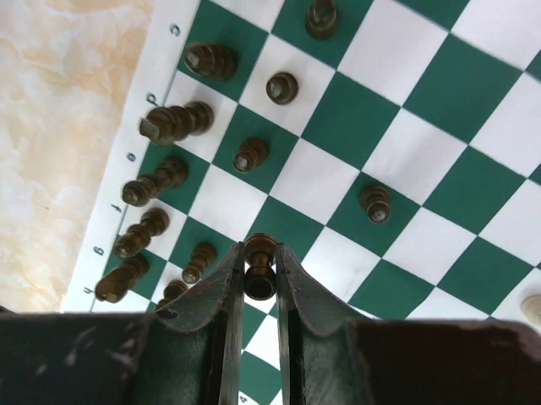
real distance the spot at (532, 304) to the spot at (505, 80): 125 mm
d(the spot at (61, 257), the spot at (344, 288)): 194 mm
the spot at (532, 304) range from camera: 185 mm
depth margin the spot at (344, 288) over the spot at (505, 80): 50 mm
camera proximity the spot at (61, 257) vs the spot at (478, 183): the spot at (478, 183)
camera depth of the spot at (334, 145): 173 mm
